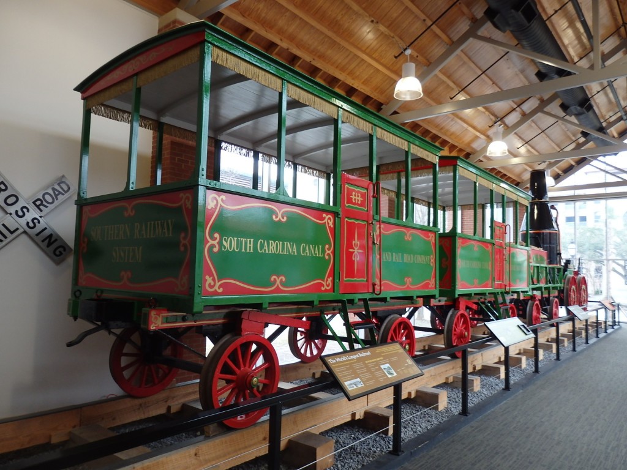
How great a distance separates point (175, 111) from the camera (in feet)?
15.1

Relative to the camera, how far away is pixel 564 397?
5309mm

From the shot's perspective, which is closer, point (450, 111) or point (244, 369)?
point (244, 369)

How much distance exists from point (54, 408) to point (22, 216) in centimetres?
183

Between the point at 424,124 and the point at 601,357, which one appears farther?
the point at 424,124

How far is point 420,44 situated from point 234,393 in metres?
7.42

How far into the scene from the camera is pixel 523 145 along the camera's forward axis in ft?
46.6

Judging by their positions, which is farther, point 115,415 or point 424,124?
point 424,124

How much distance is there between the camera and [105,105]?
4.36 m

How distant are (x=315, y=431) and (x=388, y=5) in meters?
6.69

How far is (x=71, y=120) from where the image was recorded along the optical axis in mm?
4594

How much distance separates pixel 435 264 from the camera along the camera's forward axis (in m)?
5.71

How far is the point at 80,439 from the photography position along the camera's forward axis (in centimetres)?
334

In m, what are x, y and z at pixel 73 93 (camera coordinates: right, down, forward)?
(-2.51, -1.48, 4.59)

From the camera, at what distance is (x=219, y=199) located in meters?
3.00

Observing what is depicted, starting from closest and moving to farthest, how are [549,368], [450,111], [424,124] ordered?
[549,368] < [450,111] < [424,124]

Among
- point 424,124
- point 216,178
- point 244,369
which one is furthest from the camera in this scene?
point 424,124

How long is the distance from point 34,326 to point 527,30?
327 inches

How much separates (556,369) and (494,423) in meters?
3.32

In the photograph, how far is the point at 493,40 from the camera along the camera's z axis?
26.6ft

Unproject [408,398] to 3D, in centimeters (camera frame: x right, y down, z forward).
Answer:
(105, 182, 487)

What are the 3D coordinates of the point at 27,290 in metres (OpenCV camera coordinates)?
(-2.76, 0.54, 4.23)

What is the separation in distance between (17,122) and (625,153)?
61.9 feet
